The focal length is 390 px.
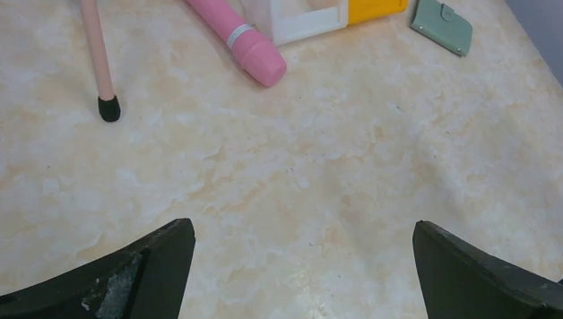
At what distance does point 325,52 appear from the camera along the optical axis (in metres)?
0.538

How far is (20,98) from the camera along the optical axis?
15.42 inches

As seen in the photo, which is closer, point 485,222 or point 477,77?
point 485,222

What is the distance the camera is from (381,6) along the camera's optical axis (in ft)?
1.821

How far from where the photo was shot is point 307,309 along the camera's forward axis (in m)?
0.385

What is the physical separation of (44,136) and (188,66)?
16.8cm

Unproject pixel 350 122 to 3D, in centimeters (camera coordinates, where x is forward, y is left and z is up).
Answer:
(50.1, -8.9, 4.7)

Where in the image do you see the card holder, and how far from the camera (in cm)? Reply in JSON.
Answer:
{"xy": [442, 24], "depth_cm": 62.1}

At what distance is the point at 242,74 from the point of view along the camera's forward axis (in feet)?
1.579

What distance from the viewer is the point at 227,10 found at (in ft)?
1.538

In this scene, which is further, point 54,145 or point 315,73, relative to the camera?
point 315,73

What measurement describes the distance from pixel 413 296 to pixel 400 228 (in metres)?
0.079

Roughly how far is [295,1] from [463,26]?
0.293 meters

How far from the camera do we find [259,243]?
0.400 m

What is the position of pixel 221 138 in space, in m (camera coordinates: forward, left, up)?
(0.437, 0.066, 0.023)

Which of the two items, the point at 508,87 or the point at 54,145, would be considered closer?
the point at 54,145

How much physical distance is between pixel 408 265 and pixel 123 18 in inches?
17.25

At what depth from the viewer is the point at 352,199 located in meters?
0.454
